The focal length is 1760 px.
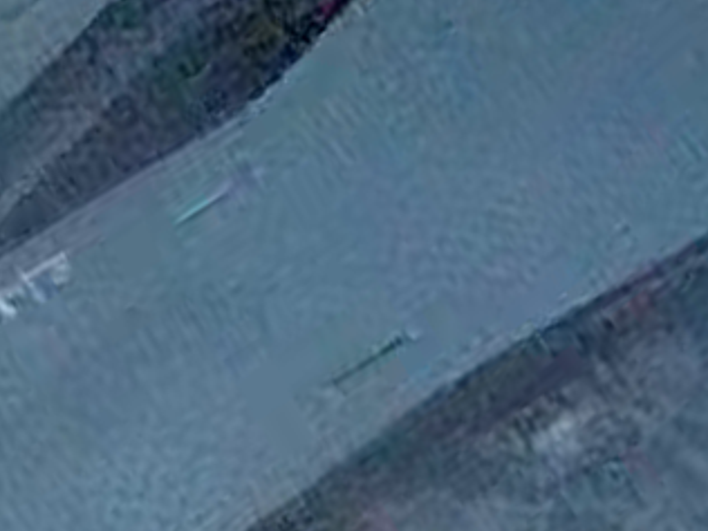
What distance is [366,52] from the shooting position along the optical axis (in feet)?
1.326

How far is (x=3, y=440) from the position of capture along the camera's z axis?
0.353 m

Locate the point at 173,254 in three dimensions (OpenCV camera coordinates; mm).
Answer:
(-38, -2, 375)

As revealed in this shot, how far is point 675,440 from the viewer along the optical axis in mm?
403

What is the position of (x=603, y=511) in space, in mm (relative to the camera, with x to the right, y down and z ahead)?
(56, 55, 395)

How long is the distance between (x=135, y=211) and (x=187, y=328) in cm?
3.0

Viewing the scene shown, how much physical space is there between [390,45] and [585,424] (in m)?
0.098

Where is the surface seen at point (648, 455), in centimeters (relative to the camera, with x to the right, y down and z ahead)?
(6.7, 4.3, 40.0)

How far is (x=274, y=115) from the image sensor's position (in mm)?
391

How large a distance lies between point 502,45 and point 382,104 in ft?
0.119

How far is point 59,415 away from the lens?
1.177 feet

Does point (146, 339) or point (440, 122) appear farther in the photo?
point (440, 122)

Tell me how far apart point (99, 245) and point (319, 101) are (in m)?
0.059

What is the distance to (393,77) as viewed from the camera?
0.404 meters

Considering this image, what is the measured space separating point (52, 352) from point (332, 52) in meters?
0.095

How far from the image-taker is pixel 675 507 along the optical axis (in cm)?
39.7

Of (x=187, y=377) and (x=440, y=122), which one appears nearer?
(x=187, y=377)

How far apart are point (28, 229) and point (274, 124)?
0.059 meters

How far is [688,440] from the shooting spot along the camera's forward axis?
15.88 inches

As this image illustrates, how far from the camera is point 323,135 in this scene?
390 millimetres
